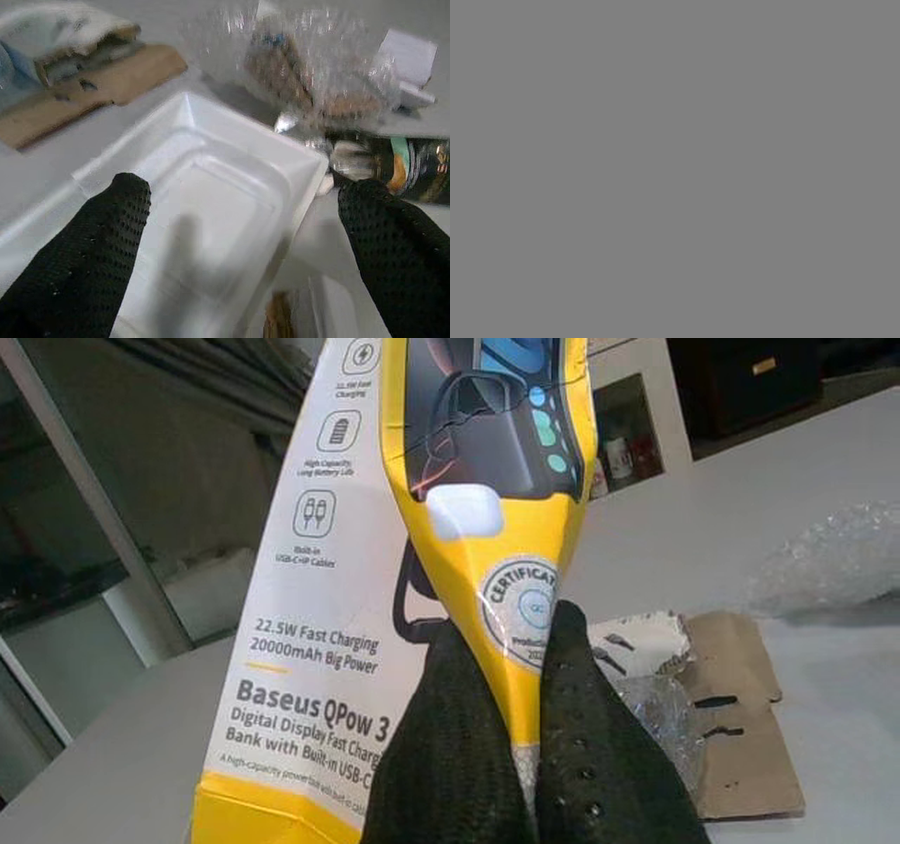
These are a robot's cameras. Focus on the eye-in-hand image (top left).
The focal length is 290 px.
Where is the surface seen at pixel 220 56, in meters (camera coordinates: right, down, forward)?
(-0.003, -0.076, 0.197)

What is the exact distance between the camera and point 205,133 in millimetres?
181

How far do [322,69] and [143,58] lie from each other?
171 mm

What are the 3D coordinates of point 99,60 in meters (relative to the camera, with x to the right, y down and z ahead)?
(-0.113, -0.095, 0.254)

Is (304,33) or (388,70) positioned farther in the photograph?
(388,70)

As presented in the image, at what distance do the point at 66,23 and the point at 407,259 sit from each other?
0.301 m

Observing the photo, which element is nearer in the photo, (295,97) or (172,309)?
(172,309)

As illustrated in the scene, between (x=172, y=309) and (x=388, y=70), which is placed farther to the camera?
(x=388, y=70)

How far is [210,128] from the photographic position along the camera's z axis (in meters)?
0.178

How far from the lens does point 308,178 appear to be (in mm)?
153

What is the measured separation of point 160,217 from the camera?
16.3 centimetres

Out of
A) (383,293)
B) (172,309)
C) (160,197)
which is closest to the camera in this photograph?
(383,293)

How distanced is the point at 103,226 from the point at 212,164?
0.395 ft

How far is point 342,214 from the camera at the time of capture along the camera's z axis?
0.330ft

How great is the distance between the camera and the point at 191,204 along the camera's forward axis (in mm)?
169

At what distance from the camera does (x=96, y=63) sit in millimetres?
251

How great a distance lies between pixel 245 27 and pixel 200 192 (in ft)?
0.337

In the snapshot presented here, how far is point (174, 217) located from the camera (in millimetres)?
163

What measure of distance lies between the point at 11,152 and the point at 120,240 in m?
0.161

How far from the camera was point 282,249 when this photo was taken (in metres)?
0.125

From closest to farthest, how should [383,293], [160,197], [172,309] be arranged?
[383,293], [172,309], [160,197]

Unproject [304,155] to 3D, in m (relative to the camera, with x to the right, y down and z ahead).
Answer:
(0.043, -0.007, 0.158)

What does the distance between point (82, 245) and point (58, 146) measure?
15.7 centimetres
